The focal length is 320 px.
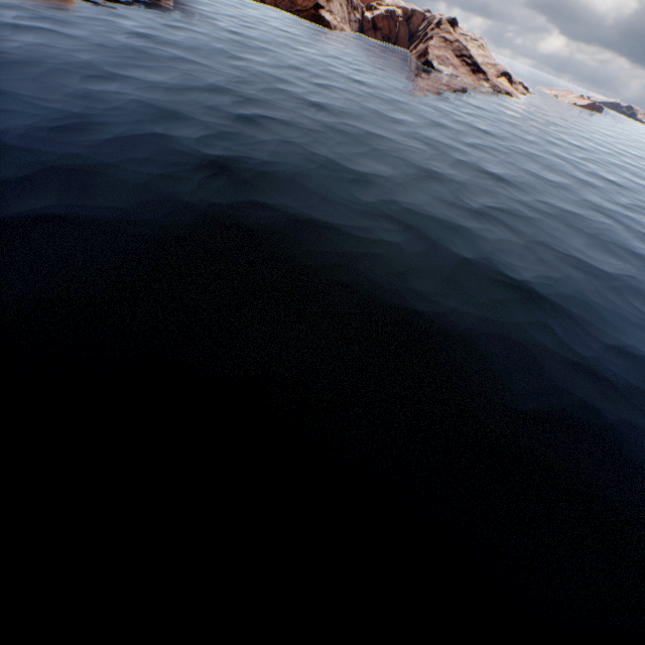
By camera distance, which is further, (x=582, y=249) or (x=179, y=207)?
(x=582, y=249)

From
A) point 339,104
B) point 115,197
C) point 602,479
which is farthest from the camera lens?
point 339,104

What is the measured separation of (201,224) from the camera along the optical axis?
14.8 meters

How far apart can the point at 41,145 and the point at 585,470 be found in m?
26.9

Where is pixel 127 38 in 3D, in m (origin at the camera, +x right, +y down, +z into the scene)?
(-19.09, -27.77, 31.56)

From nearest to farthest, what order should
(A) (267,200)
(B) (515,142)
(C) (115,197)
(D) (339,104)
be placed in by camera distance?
(C) (115,197) → (A) (267,200) → (D) (339,104) → (B) (515,142)

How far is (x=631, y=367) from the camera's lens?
52.7 ft

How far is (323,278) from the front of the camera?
14.5 metres

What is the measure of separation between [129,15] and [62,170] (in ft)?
128

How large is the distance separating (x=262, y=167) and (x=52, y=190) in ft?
35.8

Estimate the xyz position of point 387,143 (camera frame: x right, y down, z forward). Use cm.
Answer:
(618, -1700, 3064)

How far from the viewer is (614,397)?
14.2 m

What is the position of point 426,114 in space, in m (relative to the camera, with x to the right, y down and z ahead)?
(14.34, -28.62, 44.34)

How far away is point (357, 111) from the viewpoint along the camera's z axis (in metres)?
35.7

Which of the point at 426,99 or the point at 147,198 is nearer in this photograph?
the point at 147,198

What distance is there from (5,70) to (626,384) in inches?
1541

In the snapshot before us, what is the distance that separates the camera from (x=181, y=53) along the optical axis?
3294 centimetres

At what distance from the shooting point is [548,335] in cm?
1611

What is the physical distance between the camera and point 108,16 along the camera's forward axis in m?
35.2

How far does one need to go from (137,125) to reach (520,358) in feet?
81.7

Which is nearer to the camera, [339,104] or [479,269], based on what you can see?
[479,269]

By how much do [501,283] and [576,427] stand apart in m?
8.59

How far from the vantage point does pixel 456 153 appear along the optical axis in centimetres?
3456
